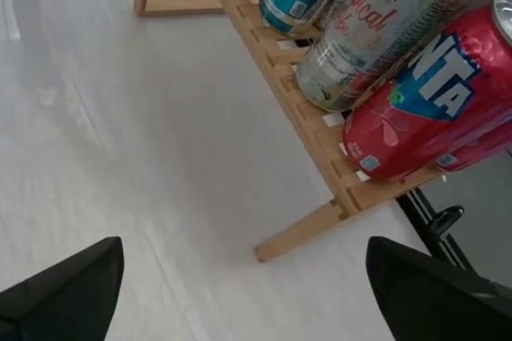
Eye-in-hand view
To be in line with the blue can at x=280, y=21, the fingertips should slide 4 centimeters to the right.
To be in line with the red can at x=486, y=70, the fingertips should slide 13 centimeters to the right.
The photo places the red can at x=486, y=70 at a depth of 18 centimeters.
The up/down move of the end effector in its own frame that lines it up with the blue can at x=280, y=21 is 9 centimeters up.
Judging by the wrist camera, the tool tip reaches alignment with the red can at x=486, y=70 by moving up.
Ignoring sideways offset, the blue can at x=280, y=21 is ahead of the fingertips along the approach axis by 24 centimeters.
